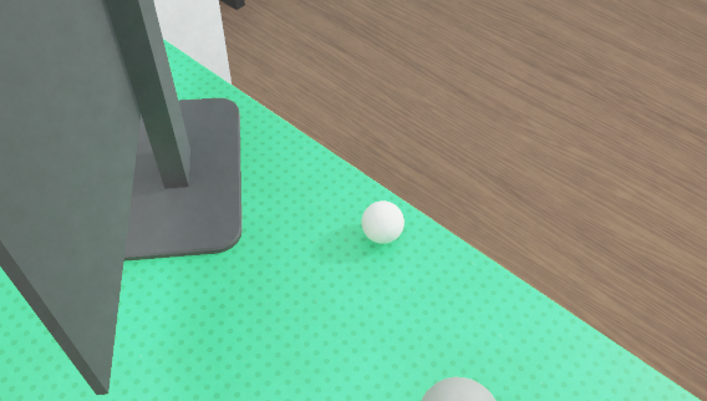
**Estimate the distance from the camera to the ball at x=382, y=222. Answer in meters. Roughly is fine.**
about 0.63 meters

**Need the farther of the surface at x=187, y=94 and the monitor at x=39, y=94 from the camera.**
the surface at x=187, y=94

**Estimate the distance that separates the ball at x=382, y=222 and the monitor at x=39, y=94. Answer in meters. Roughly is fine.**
about 0.35 meters

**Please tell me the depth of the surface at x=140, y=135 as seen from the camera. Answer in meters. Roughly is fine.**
about 0.73 meters

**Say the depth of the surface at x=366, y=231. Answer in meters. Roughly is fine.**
about 0.64 meters

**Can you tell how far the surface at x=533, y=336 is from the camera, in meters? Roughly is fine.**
about 0.60 meters

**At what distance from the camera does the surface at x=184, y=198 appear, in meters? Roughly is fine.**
about 0.67 meters

